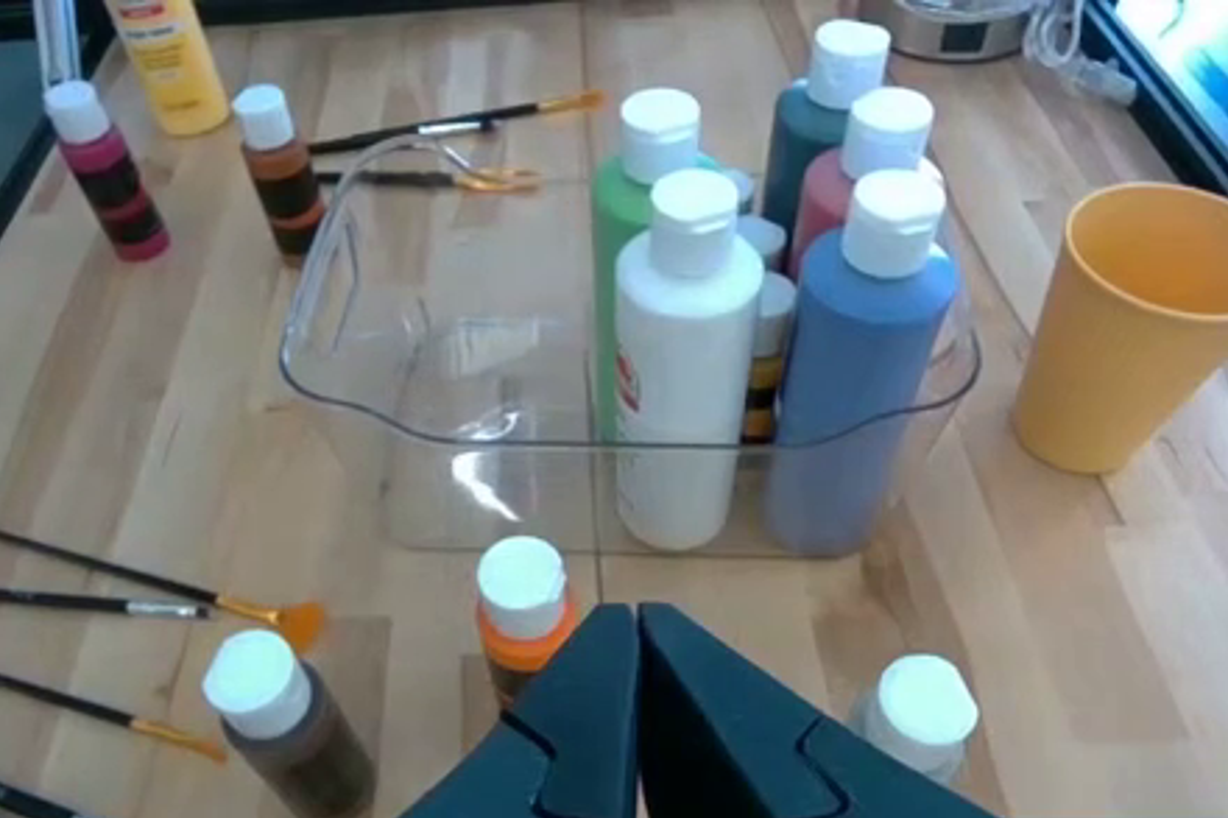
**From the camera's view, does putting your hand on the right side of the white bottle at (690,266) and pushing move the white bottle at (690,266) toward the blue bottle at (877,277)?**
no

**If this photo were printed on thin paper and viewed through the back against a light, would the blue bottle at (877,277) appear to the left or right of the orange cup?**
right

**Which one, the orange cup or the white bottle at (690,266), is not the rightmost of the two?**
the white bottle

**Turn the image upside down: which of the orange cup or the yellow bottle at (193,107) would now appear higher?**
the orange cup

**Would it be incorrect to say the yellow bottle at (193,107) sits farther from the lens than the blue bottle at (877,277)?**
no

